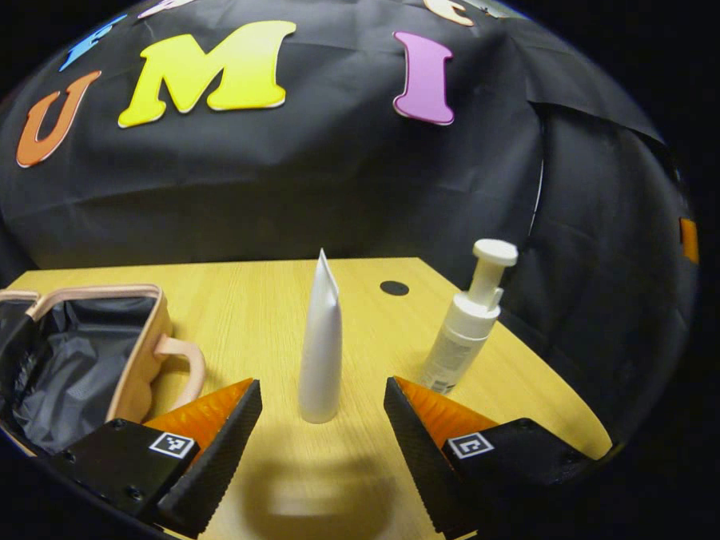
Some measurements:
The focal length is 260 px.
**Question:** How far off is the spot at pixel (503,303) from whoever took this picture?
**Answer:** ~72.1cm

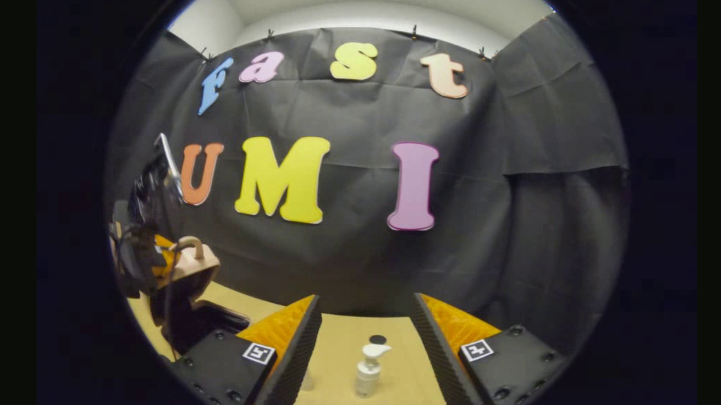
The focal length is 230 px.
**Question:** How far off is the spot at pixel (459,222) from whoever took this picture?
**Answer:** ~79.6cm

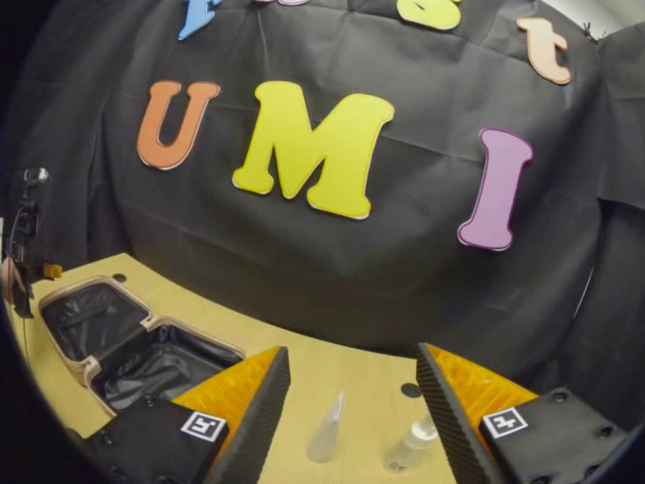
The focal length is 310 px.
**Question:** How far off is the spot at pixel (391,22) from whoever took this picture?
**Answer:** ~65.4cm

